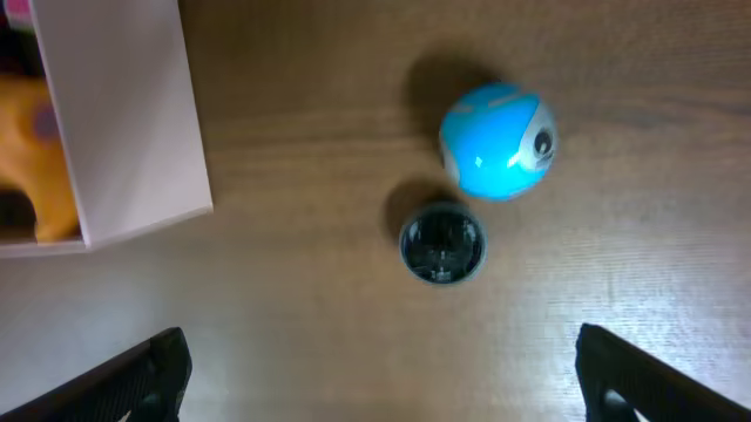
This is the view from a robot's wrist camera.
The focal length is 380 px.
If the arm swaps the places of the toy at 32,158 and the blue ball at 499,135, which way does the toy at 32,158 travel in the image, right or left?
right
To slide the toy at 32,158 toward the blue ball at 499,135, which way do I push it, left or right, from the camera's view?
right
